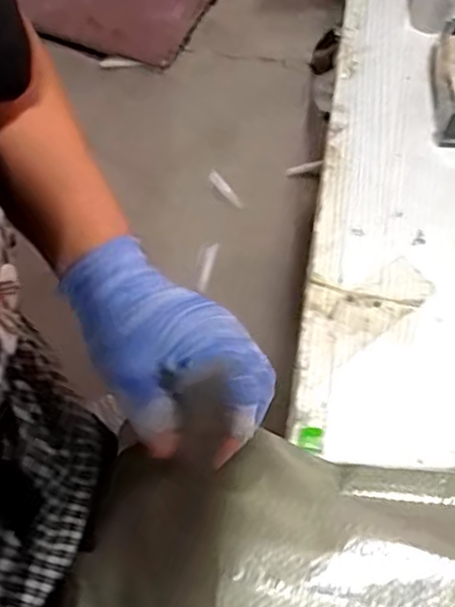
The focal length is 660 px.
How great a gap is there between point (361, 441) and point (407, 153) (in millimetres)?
253

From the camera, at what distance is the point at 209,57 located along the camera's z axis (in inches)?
67.58

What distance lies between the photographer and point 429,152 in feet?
1.848

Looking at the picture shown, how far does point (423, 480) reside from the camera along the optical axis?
39.1 centimetres

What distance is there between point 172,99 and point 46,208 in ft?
4.215

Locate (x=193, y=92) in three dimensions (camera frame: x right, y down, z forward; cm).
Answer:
(-8.5, -53.0, 164.4)

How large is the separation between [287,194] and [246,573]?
1222 millimetres

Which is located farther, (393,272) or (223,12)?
(223,12)

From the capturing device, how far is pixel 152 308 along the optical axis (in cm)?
38.2

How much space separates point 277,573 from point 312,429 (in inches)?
5.33

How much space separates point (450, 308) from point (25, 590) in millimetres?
516

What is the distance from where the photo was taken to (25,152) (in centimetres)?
40.6

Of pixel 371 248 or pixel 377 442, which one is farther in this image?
pixel 371 248

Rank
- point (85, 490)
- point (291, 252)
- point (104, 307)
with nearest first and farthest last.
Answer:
point (104, 307), point (85, 490), point (291, 252)

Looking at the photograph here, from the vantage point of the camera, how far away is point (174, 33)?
174.1cm

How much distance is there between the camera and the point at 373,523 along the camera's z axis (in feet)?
1.193

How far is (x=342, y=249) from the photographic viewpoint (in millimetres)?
535

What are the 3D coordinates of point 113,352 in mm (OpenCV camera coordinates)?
(-63, 27, 377)

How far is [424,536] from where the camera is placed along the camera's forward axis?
1.179 feet

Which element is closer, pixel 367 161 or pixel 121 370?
pixel 121 370

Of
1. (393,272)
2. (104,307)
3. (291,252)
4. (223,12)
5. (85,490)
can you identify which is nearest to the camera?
(104,307)

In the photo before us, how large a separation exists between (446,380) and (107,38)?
4.946 feet

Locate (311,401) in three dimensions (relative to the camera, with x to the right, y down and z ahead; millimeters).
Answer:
(62, 71, 487)
